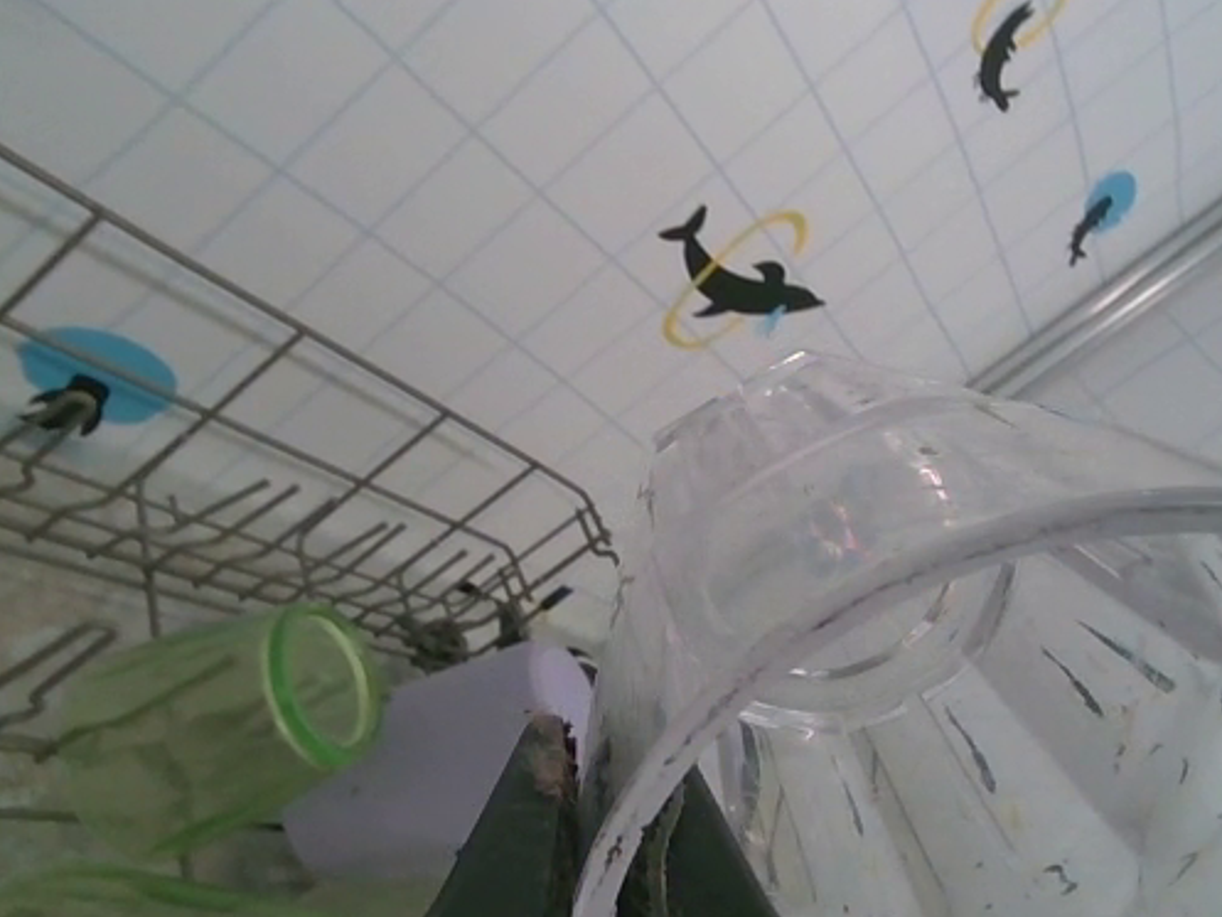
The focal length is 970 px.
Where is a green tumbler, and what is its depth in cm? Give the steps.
Pixel: (197, 731)
Opposite edges: (188, 632), (252, 823)
Span in pixels = sqrt((252 - 188)**2 + (823 - 632)**2) = 201 px
Physical span ~ 7.3 cm
Distance from the camera = focal length * physical span / span in pixels = 970 * 7.3 / 201 = 35.2 cm
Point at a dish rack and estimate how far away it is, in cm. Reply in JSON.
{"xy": [11, 473], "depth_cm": 49.0}
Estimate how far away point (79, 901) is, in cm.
26.7
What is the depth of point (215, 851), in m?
0.403
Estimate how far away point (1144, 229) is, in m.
0.852
